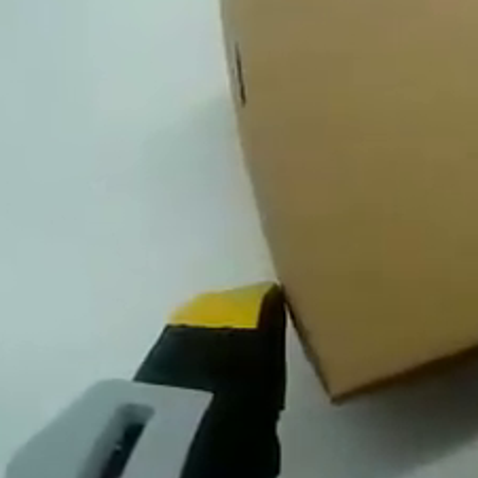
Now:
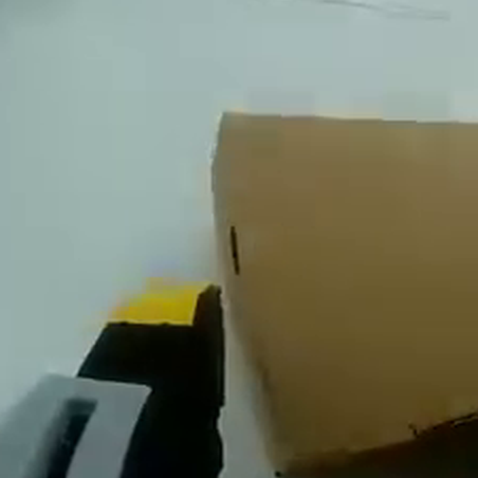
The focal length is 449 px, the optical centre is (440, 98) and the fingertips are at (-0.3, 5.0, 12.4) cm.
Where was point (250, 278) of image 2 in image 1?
[259, 109]
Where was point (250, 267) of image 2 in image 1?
[259, 95]
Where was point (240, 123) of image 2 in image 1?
out of view
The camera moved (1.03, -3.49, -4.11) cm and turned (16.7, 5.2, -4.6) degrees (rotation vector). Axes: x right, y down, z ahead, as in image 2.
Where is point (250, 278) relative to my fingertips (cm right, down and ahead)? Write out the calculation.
In image 1: (259, 109)
Lens distortion: too large to triangulate
Depth by eye ≈ 13.6 cm
Right of the camera ≈ -6.6 cm
Down from the camera ≈ 6.2 cm
Offset = (right, down, depth) - fingertips = (-6.6, 6.2, 13.6) - (-0.3, 5.0, 12.4) = (-6.3, 1.2, 1.2) cm
Between the fingers? no
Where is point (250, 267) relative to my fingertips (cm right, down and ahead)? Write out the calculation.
In image 1: (259, 95)
Lens distortion: too large to triangulate
Depth by eye ≈ 14.0 cm
Right of the camera ≈ -6.7 cm
Down from the camera ≈ 6.0 cm
Offset = (right, down, depth) - fingertips = (-6.7, 6.0, 14.0) - (-0.3, 5.0, 12.4) = (-6.4, 1.0, 1.6) cm
Between the fingers? no
